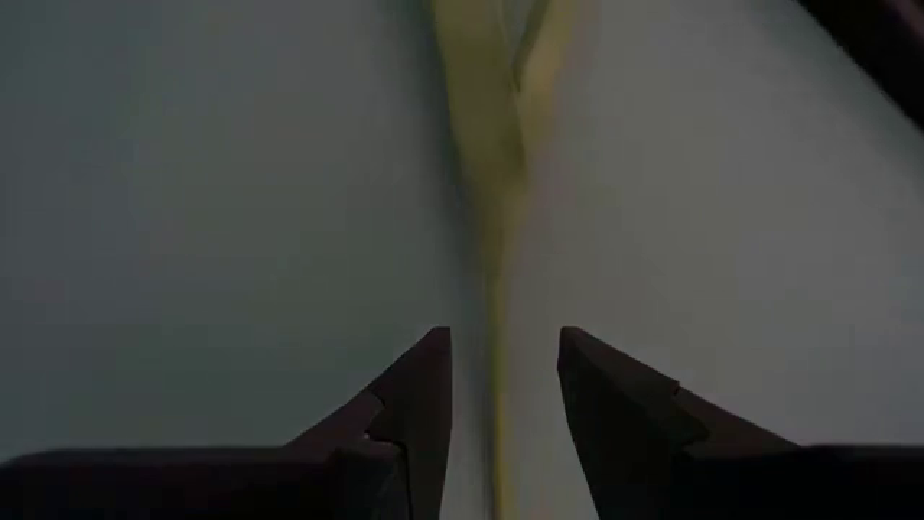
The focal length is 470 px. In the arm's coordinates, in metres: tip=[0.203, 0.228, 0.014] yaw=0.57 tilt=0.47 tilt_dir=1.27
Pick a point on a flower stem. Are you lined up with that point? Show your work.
Flower stem: pixel (498, 275)
Spot straight below the gripper: (477, 331)
Gap right in the image: about 0.006 m
Gap up in the image: about 0.015 m
Image right, in the arm's axes = (cos(yaw), sin(yaw)) = (cos(0.57), sin(0.57)) = (0.842, 0.540)
Image up, in the arm's axes = (-sin(yaw), cos(yaw)) = (-0.540, 0.842)
Move = gap right * image right + gap up * image up = 0.006 * (0.842, 0.540) + 0.015 * (-0.540, 0.842) = (-0.003, 0.016) m
New position = tip + move = (0.203, 0.228) + (-0.003, 0.016) = (0.200, 0.244) m
Length of the move = sqrt((-0.003)^2 + 0.016^2) = 0.016 m
Lined up (within 0.02 m)? 0.016 < 0.02, so yes
